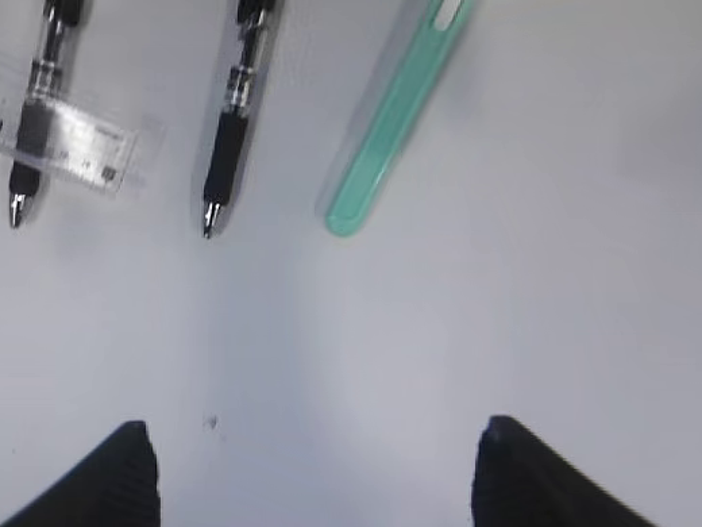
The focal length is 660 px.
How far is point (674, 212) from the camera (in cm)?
27.7
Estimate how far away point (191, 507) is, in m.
0.317
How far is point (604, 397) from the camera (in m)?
0.294
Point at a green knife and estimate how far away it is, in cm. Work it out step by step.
Location: (396, 122)
Endpoints: (378, 105), (415, 123)
Size in the image = sqrt((415 - 378)^2 + (123 - 105)^2) = 41 px
Actual size ≈ 1.7 cm
Depth = focal length * actual size / size in the image = 660 * 1.7 / 41 = 27.4 cm
